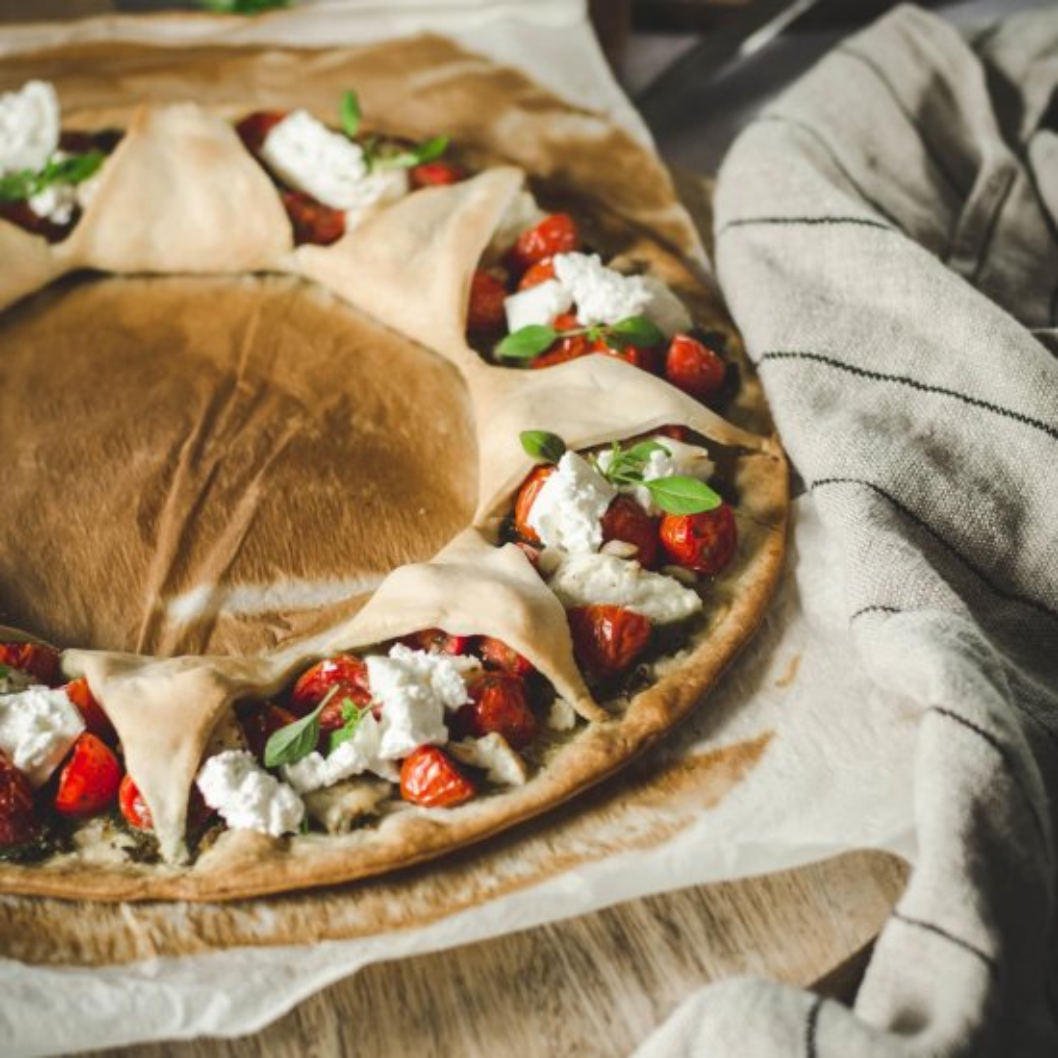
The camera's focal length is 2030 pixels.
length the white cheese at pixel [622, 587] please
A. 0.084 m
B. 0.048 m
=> B
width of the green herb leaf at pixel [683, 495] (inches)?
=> 0.4 in.
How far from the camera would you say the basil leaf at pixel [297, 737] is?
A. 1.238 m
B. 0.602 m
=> B
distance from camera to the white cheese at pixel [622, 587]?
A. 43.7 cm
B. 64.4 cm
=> B
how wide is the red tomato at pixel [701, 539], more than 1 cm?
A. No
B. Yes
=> B
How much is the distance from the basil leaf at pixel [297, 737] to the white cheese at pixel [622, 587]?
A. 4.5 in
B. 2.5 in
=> A
